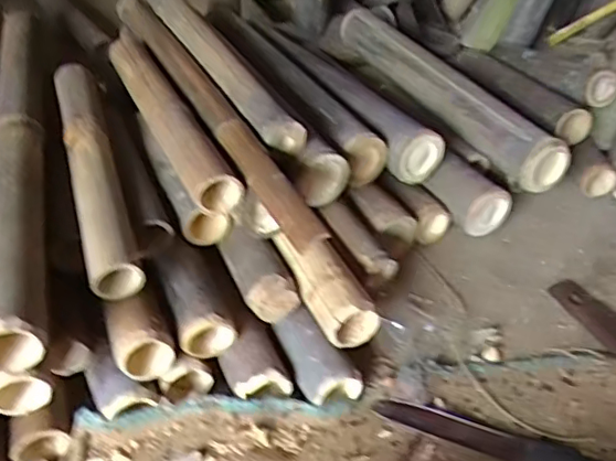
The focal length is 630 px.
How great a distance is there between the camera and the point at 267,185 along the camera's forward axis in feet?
2.129

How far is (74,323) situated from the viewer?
64.6 cm

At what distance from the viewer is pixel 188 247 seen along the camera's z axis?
2.335 ft

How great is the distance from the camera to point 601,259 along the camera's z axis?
843 mm

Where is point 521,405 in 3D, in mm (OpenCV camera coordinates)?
(226, 185, 669)

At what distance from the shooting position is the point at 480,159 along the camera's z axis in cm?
92.9

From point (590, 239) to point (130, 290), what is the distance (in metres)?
0.627

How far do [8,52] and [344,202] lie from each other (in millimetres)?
507

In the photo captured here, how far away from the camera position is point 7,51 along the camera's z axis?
34.39 inches

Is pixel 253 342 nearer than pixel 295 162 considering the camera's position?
Yes

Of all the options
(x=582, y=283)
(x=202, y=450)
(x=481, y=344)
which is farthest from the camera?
(x=582, y=283)

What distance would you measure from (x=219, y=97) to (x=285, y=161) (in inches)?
4.88

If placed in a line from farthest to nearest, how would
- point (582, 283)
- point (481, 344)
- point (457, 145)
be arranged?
1. point (457, 145)
2. point (582, 283)
3. point (481, 344)

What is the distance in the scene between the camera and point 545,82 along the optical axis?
3.416 feet

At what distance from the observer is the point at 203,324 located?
0.634 meters

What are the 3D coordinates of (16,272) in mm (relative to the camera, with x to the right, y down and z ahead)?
(-255, 37, 552)

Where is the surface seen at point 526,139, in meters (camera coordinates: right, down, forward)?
(0.289, -0.121, 0.838)

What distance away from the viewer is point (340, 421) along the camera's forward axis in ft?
2.103

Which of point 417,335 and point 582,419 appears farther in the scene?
point 417,335

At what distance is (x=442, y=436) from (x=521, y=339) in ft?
0.580

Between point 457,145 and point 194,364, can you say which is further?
point 457,145

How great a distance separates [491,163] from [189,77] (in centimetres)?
44.3

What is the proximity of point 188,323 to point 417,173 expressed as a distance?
0.380 metres
